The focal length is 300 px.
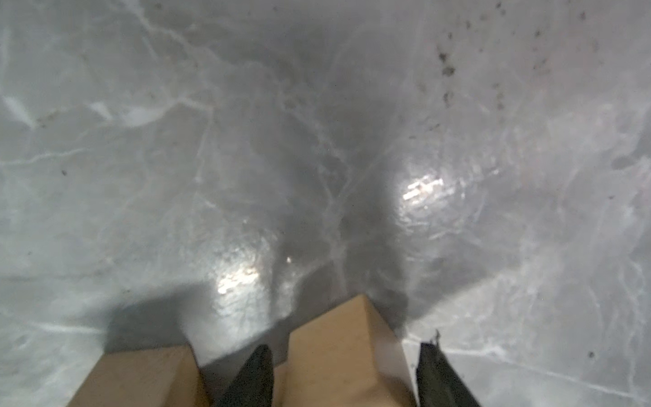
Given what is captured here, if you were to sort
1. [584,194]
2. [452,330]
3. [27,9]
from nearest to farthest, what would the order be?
[27,9] < [584,194] < [452,330]

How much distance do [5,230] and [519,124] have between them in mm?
146

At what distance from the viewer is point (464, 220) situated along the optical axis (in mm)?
92

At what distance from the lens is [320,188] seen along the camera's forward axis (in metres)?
0.086

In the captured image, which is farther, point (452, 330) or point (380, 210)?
point (452, 330)

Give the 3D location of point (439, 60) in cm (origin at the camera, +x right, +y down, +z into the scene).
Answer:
(2.8, -3.3, 7.3)

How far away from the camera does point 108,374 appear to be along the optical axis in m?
0.102

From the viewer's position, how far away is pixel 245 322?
0.349 feet

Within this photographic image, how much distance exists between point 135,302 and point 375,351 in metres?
0.077

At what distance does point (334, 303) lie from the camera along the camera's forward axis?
10.4 cm

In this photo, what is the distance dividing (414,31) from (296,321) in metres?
0.089

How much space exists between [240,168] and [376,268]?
0.051 meters

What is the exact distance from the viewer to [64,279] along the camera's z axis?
9.7 centimetres

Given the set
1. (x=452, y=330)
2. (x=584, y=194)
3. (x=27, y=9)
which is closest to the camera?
(x=27, y=9)

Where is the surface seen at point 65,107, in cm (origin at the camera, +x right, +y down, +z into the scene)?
(-6.4, -2.2, 7.6)

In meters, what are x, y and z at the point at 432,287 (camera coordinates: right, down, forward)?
(0.036, 0.026, 0.102)

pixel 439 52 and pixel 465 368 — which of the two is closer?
pixel 439 52

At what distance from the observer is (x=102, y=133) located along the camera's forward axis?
0.078 meters

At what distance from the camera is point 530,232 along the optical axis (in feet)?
0.310

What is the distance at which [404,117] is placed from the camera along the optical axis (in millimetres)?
79

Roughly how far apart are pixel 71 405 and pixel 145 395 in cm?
2.1

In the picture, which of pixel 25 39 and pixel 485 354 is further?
pixel 485 354

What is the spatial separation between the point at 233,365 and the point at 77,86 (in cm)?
9.4
